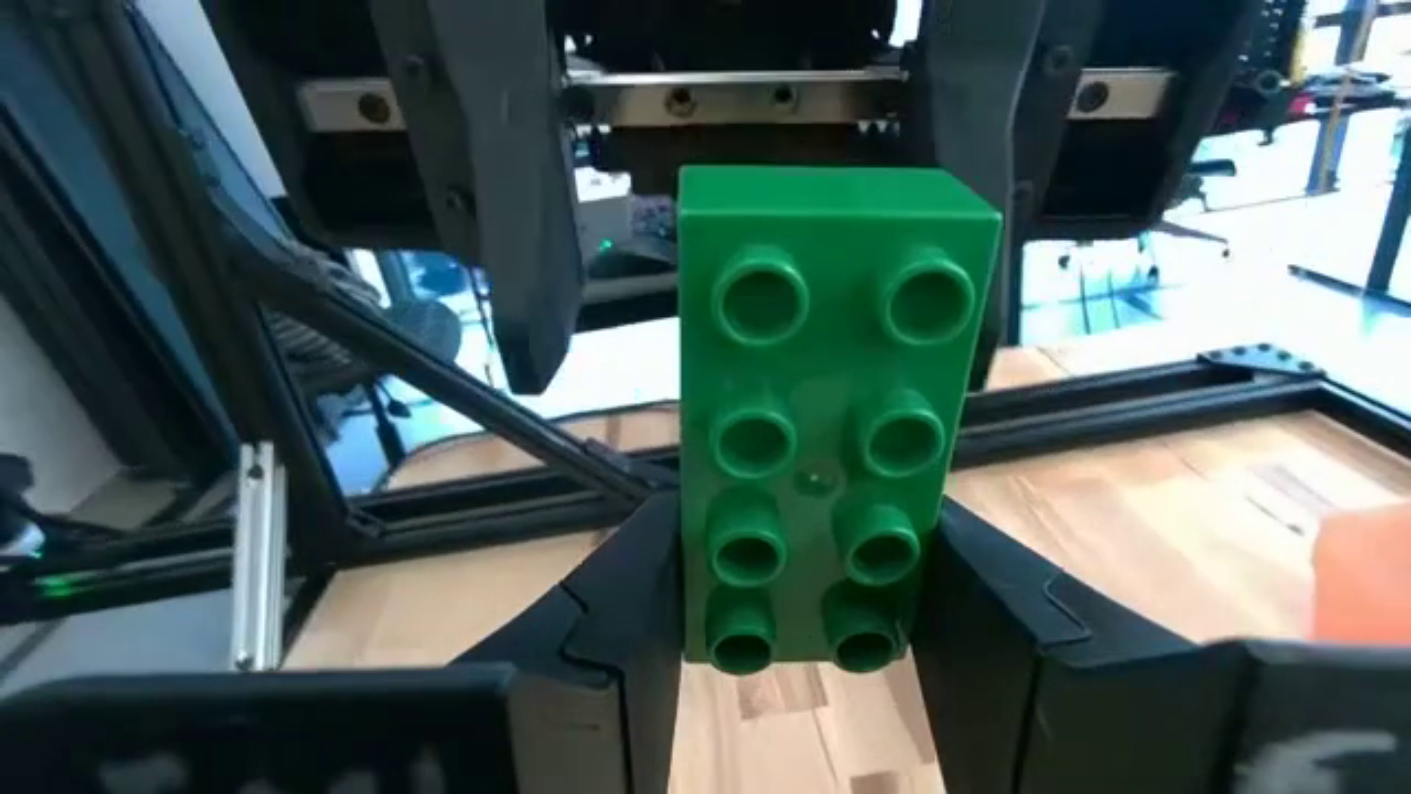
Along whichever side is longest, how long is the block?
About 6.4 centimeters, I think.

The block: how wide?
That'd be about 3.3 centimeters.

